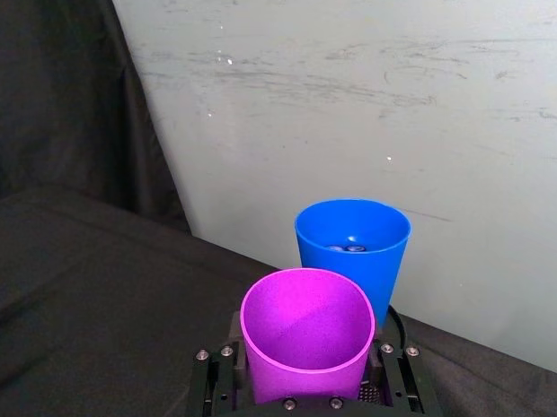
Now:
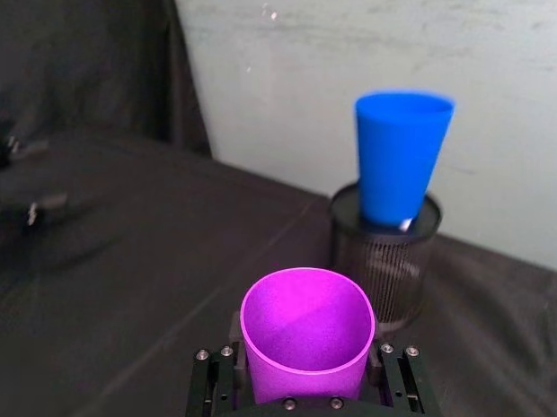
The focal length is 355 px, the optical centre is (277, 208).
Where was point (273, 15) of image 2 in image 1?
[229, 62]
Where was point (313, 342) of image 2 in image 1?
moved
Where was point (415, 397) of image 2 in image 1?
on the gripper
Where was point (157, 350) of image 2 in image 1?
out of view
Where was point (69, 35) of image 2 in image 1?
[9, 94]
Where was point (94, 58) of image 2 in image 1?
[41, 115]
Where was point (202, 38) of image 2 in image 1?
[160, 83]
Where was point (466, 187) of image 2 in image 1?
[444, 236]
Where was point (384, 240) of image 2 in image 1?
hidden
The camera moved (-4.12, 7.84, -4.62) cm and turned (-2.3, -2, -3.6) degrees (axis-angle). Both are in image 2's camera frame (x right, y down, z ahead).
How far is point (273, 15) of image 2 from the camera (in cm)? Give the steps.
Match in image 1: (229, 62)
Lens distortion: small
Without the rotation = (229, 62) rotated by (2.3, 2, 3.6) degrees = (251, 43)
Disparity in y = 43 − 15 = 28 px
Pixels from centre = 43 − 208 = -165 px
Depth = (focal length × move down − pixels from centre × move ahead) ÷ disparity = (355 × 7.84 − (-165) × (-4.62)) ÷ 28 = (2783.2 − 762.3) ÷ 28 = 2020.9 ÷ 28 = 72.2 cm
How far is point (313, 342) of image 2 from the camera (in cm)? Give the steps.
Match in image 1: it moved, so can't triangulate
Depth ≈ 16.6 cm
